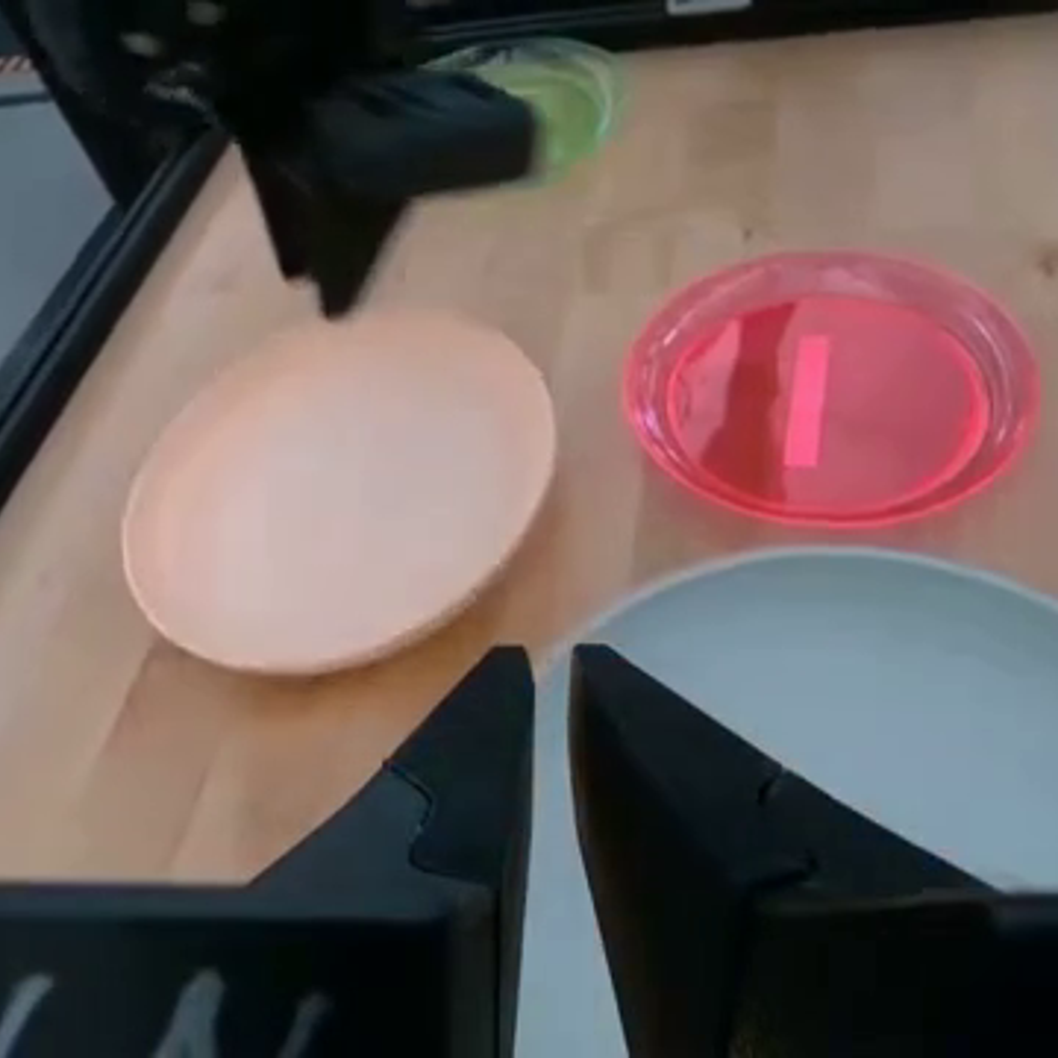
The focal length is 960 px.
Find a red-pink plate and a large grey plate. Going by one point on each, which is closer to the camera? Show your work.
Red-pink plate: pixel (836, 380), depth ≈ 39.0 cm
Large grey plate: pixel (944, 695), depth ≈ 28.9 cm
Comparison: 28.9 < 39.0
Answer: large grey plate
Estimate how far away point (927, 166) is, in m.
0.464
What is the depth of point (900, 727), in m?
0.287
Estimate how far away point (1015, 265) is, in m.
0.410
